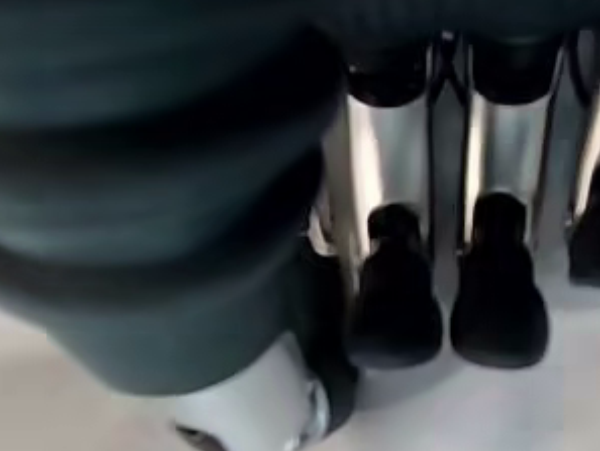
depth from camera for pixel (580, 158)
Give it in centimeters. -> about 10.3 centimeters
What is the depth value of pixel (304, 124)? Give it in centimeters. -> about 6.2 centimeters
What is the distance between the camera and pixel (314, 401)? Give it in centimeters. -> about 10.0 centimeters
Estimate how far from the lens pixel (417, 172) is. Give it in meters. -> about 0.105 meters
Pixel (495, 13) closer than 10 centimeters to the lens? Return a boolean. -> true
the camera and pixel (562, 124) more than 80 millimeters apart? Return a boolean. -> true
